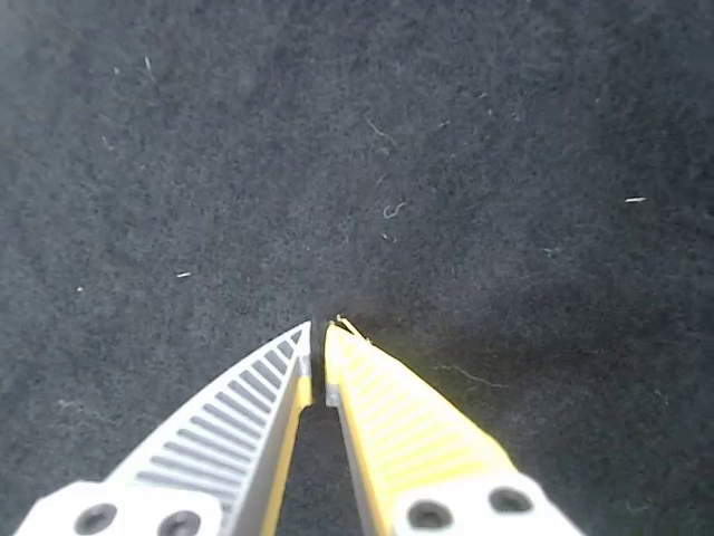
Where along the depth axis is the bare desk at (446, 134), counting from the camera? A rough figure will do. Spell it out. one hundred twenty-three millimetres
Checking: how far is the spot at (664, 345) from my camera right now? A rough figure will do. Spell it out. one hundred thirty millimetres
what depth is the spot at (109, 232) at
A rough figure will do. Spell it out. one hundred twenty-six millimetres
What's the depth to the spot at (296, 181)? A rough figure will do. Spell it out. one hundred twenty-four millimetres
